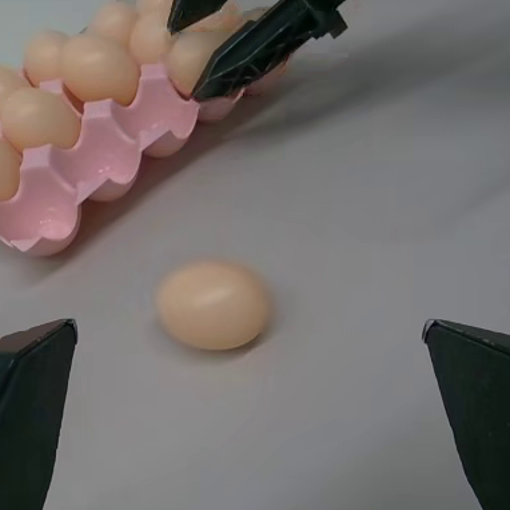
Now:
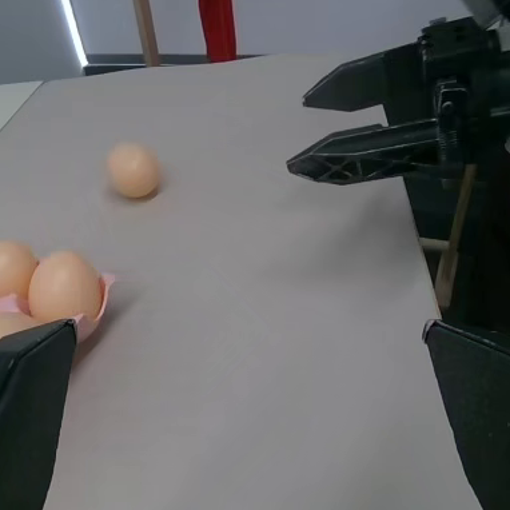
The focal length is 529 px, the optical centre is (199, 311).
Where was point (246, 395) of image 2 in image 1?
[389, 153]
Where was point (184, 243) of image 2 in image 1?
[368, 36]
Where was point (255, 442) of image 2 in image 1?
[387, 184]
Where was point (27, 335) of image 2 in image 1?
on the gripper
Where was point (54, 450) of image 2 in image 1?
on the gripper
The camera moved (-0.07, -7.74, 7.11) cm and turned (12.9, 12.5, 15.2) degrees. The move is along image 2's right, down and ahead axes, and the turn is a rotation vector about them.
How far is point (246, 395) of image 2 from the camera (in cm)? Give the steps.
In image 1: (389, 153)
Lens distortion: small
Without the rotation = (389, 153) rotated by (-12.9, -12.5, -15.2) degrees = (233, 254)
Disparity in y = 254 - 395 = -141 px
Pixels from centre = 254 - 311 = -57 px
Depth = (focal length * move down - pixels from centre * move ahead) / disparity = (529 * (-7.74) - (-57) * 7.11) / (-141) = (-4094.46 - (-405.27)) / (-141) = -3689.19 / (-141) = 26.2 cm
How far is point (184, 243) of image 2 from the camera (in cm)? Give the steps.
In image 1: (368, 36)
Lens distortion: too large to triangulate
Depth by eye: about 35.5 cm
